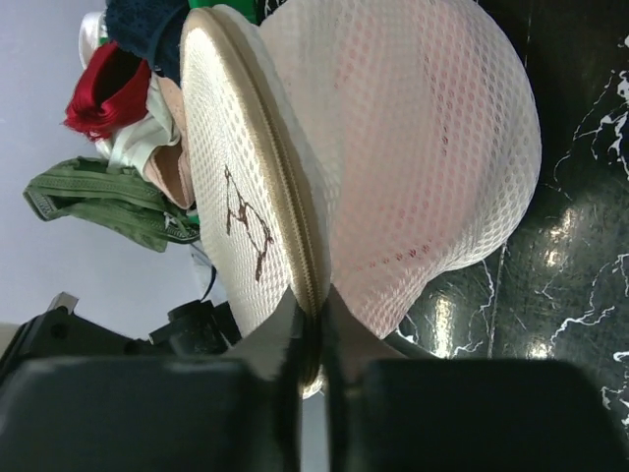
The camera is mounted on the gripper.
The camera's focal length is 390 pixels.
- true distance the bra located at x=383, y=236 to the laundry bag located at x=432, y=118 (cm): 5
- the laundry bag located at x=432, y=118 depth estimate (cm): 15
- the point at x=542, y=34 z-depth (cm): 17
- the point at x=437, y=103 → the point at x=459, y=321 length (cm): 17
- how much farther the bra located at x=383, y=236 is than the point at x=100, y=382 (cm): 12
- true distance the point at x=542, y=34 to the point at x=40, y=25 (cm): 64
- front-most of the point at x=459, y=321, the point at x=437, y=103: point at x=437, y=103
